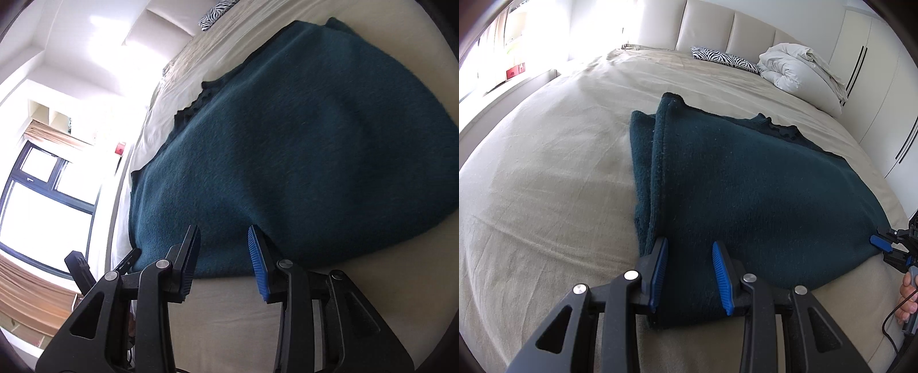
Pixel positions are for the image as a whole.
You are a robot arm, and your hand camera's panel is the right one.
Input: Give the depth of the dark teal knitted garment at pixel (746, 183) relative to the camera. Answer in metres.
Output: 0.153 metres
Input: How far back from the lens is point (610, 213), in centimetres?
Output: 11.4 centimetres
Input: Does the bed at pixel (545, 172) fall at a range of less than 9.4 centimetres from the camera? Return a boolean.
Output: false
